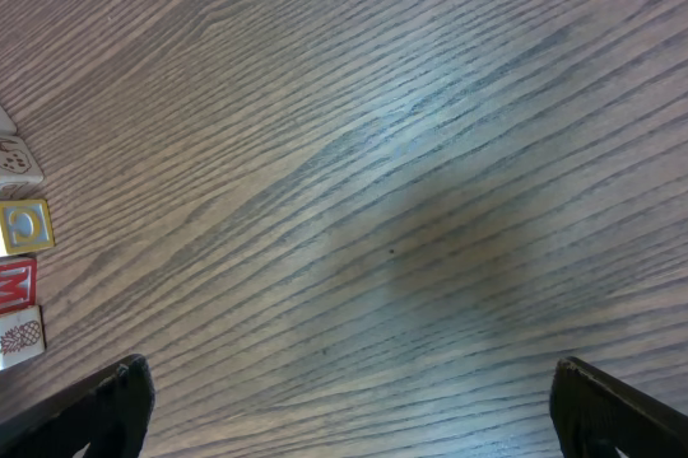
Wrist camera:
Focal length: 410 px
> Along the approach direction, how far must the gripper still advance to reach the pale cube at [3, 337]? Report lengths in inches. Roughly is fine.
5 in
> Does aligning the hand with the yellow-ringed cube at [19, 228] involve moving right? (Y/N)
N
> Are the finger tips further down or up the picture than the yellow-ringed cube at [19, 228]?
down
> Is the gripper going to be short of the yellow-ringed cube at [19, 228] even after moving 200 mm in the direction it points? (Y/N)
N
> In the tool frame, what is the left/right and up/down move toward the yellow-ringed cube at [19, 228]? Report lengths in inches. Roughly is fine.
left 7 in and down 1 in
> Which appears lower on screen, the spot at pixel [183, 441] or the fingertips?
the spot at pixel [183, 441]
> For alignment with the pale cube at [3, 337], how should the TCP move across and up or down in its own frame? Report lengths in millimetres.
left 201 mm and down 85 mm
